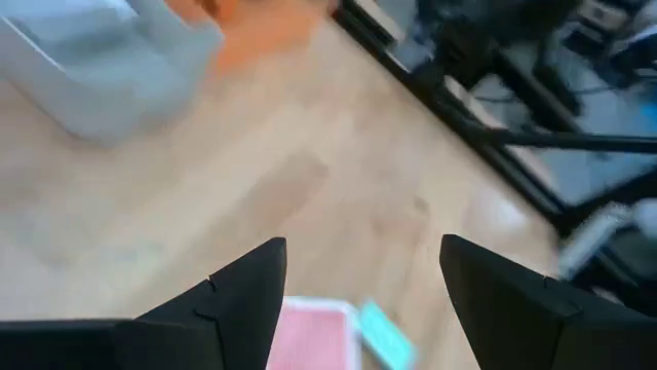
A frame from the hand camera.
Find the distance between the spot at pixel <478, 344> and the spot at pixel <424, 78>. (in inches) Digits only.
22.0
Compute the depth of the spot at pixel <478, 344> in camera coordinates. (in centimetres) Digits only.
8.4
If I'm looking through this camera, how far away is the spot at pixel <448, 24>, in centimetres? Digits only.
52.6
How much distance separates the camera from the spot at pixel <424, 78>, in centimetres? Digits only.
57.7
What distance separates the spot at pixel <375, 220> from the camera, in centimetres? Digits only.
38.8
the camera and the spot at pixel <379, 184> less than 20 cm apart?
no
